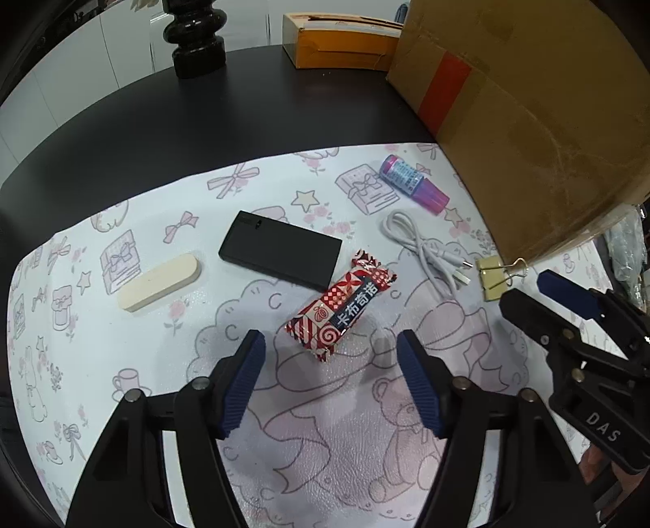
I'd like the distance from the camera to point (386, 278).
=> The depth is 0.140 metres.
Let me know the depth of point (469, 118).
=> About 0.158 metres from the camera.
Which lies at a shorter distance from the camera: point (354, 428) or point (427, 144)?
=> Point (354, 428) is closer.
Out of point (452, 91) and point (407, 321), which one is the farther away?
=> It's point (452, 91).
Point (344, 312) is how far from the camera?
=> The camera is 0.128 metres from point (344, 312).
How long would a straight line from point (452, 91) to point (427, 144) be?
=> About 0.062 metres.
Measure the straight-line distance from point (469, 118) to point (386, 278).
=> Roughly 0.157 metres in a straight line.
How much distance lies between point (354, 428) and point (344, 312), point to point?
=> ~0.064 metres
